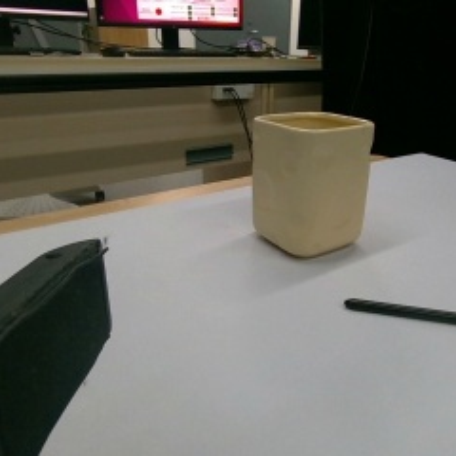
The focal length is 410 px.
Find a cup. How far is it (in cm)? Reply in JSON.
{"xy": [310, 145], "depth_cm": 30.5}
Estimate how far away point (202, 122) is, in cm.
159.2
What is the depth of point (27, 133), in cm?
127.4
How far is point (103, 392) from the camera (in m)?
0.21
